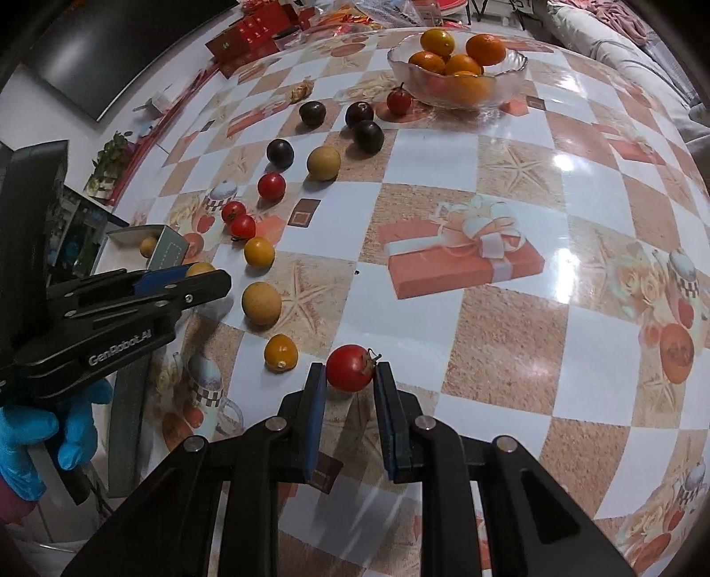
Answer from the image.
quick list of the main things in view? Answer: small tomatoes, other small round fruit, glass bowl of orange fruit, black grippers, blue-gloved hand, plant, dark screen
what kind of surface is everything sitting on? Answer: A table with a glossy checked cover printed with starfish, gift boxes and cups.
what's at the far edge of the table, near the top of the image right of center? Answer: a clear glass bowl of orange fruit
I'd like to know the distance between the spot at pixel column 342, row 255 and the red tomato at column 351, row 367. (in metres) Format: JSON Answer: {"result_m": 0.084}
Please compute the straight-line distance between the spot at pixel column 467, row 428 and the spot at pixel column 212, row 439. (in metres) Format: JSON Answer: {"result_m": 0.175}
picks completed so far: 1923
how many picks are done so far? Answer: 1923 picks
